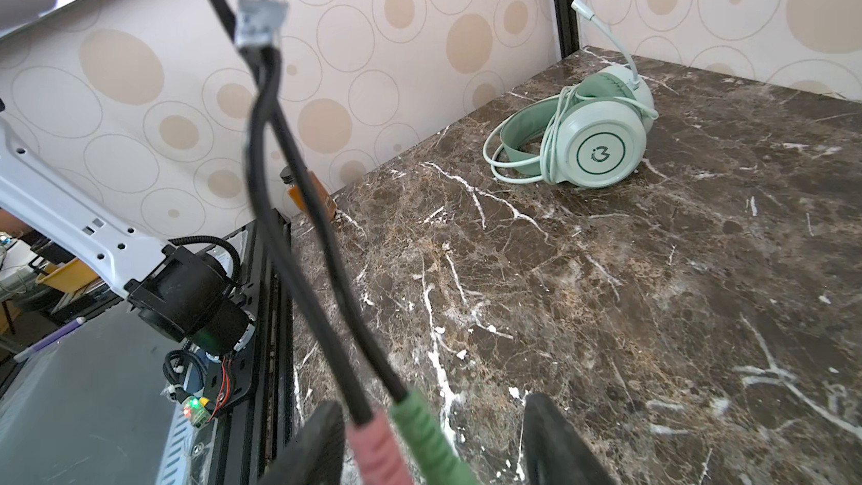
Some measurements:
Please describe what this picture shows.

The picture shows a brown marble-patterned surface with a pale green headset on it, dark cables with pink and green ends in the foreground, and part of a white and black robotic arm at the left, against a wall with a circle pattern.

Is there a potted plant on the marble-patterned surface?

No, there is not.

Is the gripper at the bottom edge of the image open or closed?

The gripper is open.

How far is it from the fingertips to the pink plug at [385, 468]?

The pink plug at [385, 468] is 17mm away.

